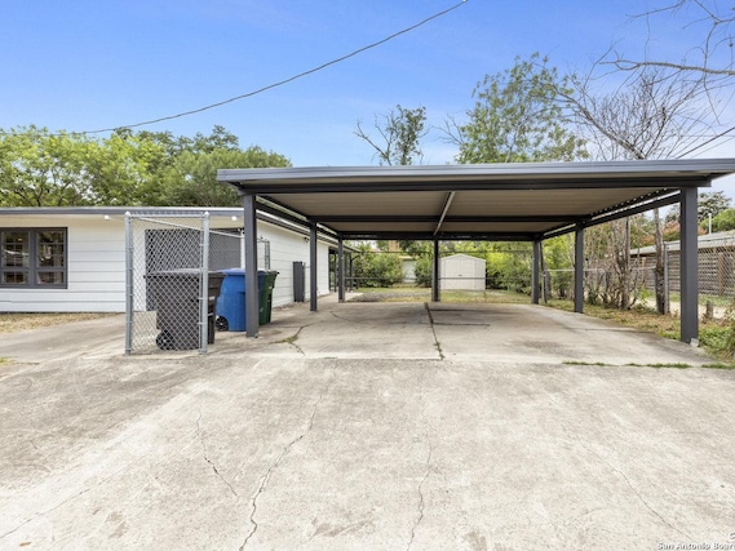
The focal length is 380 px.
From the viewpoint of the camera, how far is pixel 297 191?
6736 millimetres

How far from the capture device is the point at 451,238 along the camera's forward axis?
13.7m

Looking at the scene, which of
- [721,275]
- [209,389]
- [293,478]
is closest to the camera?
[293,478]

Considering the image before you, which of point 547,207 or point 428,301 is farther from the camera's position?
point 428,301

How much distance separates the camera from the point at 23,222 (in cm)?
1007

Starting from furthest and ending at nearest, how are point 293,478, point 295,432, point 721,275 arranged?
point 721,275 > point 295,432 > point 293,478

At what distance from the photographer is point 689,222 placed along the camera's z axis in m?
5.61

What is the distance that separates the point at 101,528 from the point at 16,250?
458 inches

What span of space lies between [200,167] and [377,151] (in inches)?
441

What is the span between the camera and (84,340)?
665 centimetres

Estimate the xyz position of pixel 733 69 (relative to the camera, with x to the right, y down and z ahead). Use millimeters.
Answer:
(5580, -3153, 5547)

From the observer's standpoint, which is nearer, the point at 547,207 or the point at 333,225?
the point at 547,207

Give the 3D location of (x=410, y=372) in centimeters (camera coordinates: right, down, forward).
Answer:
(50, 111, 435)

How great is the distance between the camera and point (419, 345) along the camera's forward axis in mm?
5795

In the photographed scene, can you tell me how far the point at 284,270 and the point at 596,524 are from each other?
11304 mm

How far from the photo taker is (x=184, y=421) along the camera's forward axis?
314 centimetres

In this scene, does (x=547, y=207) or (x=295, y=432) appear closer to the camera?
(x=295, y=432)

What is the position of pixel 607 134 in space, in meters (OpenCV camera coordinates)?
(6.83, -4.00, 10.47)

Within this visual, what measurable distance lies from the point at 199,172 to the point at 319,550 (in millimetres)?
25136

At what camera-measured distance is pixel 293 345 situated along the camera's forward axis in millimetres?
5864

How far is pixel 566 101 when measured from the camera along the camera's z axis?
34.3 ft

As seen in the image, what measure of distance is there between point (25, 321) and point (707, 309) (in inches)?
585

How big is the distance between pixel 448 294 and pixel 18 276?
48.1 ft
